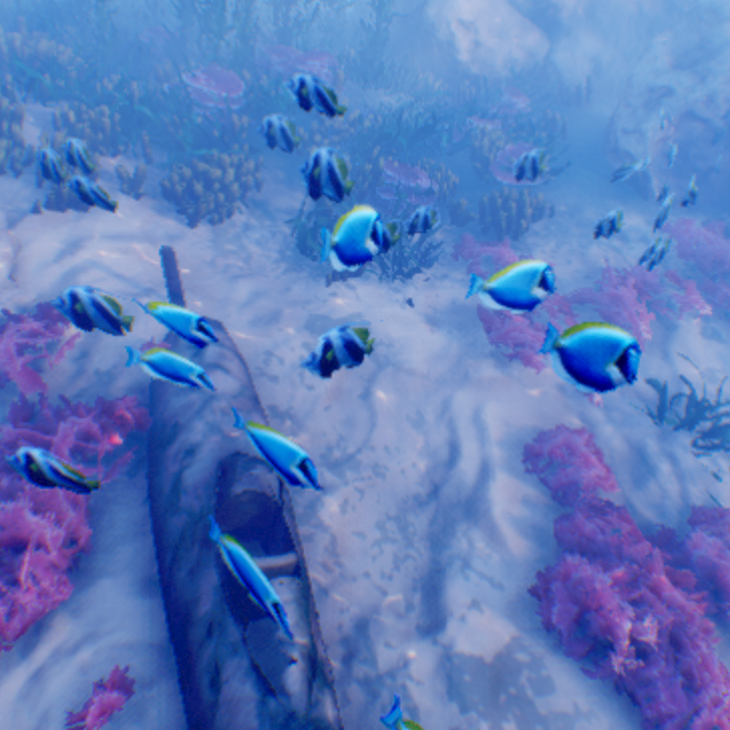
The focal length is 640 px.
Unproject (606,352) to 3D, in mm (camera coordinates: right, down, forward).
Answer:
(1202, -75, 3146)

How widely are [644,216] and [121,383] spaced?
10.5m

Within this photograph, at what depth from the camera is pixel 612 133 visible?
14.2 meters

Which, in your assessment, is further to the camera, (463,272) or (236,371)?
(463,272)

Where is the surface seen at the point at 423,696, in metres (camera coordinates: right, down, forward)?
(0.53, 2.82, 6.01)

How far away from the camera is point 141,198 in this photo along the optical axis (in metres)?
10.7

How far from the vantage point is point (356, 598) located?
674 cm

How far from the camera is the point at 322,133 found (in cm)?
1252

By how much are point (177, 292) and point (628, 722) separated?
7.26 meters

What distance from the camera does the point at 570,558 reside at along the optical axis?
6.84 m

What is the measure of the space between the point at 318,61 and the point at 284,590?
440 inches

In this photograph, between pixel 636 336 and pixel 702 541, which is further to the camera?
pixel 636 336

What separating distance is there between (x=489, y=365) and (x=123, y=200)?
650 cm

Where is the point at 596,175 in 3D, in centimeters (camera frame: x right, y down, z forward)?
(519, -426, 1368)

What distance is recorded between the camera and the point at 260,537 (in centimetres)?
708

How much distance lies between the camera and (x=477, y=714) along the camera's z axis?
5955 millimetres

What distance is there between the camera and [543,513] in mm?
8235

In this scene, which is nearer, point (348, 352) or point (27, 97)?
point (348, 352)

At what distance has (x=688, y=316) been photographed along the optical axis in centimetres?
1125

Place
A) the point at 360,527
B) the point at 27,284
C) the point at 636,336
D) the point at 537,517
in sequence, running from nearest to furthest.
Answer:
the point at 360,527 → the point at 537,517 → the point at 27,284 → the point at 636,336

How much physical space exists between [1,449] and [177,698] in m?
3.14

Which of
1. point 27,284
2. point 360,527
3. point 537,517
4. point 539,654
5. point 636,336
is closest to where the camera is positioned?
point 539,654

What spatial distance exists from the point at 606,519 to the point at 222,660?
15.7 ft
